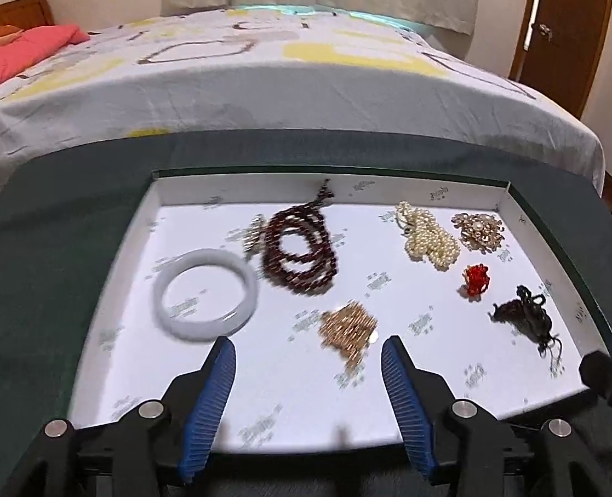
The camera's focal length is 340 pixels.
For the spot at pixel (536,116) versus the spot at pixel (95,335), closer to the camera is the spot at pixel (95,335).
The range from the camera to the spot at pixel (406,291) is 22.0 cm.
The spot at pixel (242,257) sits 23.5 cm from the camera.
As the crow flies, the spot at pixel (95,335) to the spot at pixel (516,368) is 25.5 cm.
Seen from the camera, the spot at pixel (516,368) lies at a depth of 17.6 cm.
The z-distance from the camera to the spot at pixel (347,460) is 14.0 cm.
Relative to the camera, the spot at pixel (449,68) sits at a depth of 51.9 cm.
